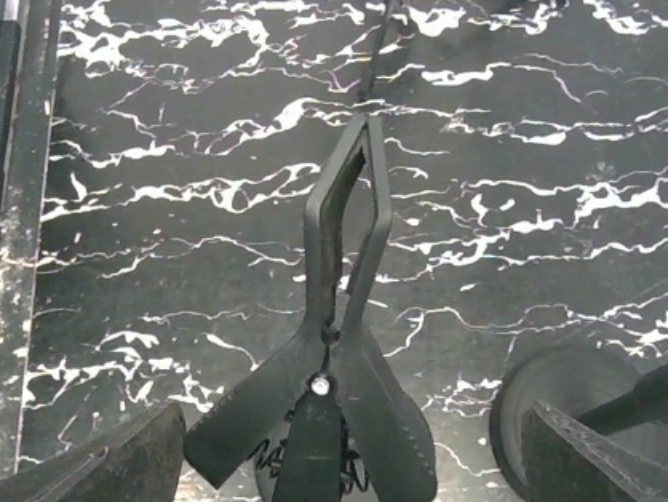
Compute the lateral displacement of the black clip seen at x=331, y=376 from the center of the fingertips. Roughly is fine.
left by 3 mm
